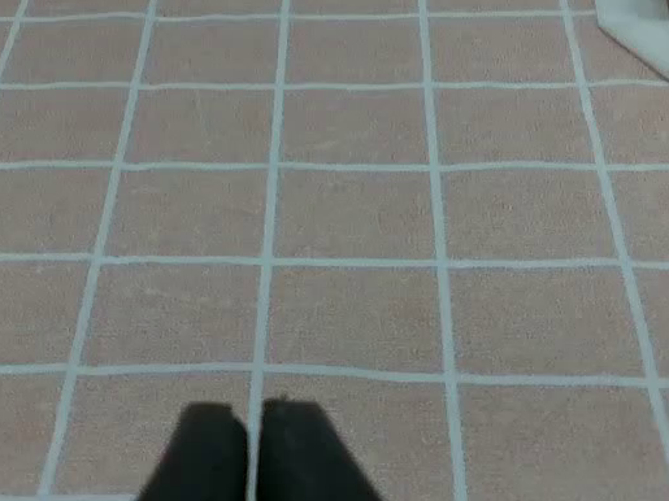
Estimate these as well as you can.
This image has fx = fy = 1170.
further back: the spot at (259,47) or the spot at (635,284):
the spot at (259,47)
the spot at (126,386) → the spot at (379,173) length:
100 millimetres
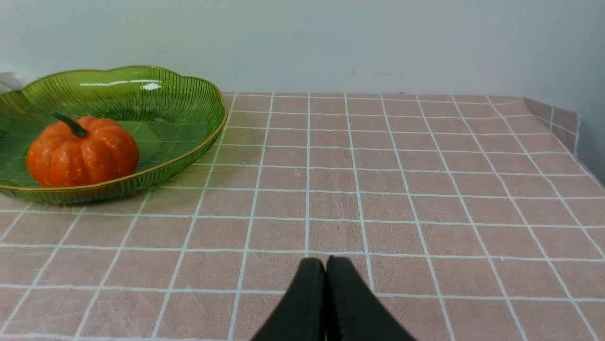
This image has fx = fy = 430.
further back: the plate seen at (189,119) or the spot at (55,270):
the plate seen at (189,119)
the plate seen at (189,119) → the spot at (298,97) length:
147 millimetres
